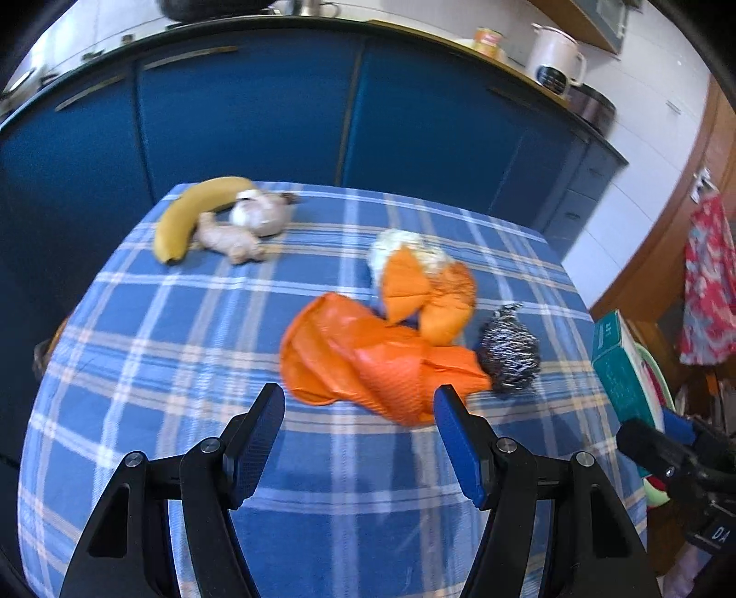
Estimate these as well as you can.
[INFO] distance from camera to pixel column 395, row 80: 38.6 centimeters
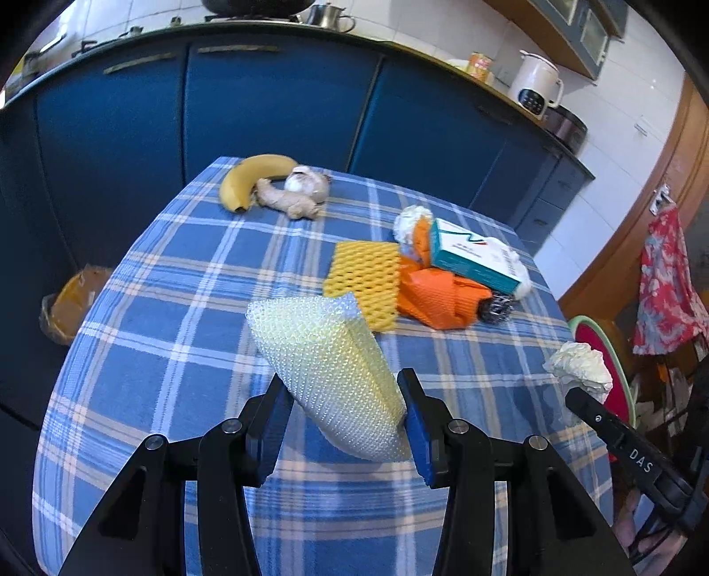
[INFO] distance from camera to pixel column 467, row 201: 80.8 centimeters
